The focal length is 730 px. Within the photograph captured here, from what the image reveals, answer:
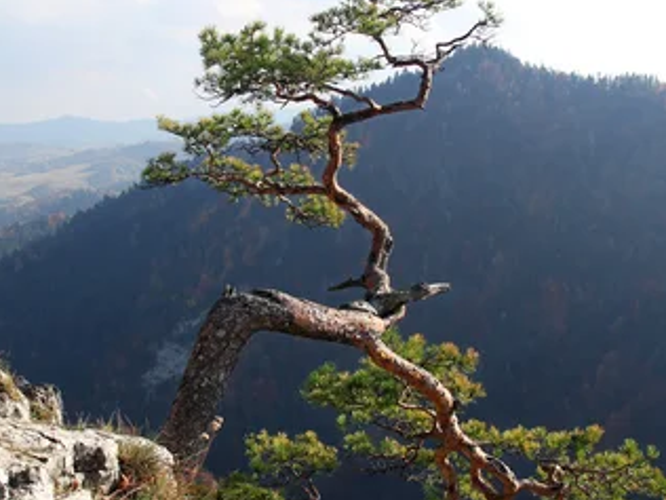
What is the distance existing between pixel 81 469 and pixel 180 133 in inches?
211

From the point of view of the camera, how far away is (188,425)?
7189mm

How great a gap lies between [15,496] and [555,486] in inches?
244

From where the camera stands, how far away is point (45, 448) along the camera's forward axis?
528cm

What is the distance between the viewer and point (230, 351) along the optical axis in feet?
23.8

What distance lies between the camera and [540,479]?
29.2 feet

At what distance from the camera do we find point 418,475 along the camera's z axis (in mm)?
9483

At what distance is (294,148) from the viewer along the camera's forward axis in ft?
32.5

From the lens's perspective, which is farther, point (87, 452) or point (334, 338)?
point (334, 338)

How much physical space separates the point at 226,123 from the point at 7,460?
238 inches

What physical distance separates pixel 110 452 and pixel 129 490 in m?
0.34

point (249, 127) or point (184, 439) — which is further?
point (249, 127)

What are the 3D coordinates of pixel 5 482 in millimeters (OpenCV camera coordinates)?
(-1846, 1305, 3922)

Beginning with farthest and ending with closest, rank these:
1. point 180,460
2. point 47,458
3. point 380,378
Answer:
point 380,378
point 180,460
point 47,458

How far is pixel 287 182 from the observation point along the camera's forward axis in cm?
991

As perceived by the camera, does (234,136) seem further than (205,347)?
Yes

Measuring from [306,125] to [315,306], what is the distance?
300 centimetres

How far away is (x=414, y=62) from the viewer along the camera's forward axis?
906cm

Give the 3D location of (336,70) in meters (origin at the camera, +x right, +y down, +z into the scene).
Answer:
(0.02, -2.09, 8.63)

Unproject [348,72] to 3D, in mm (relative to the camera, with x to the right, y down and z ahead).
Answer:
(167, -2095, 8743)

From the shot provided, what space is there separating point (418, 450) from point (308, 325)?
9.56 ft

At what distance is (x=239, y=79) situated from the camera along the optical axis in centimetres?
880

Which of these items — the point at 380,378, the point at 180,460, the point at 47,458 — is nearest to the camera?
the point at 47,458
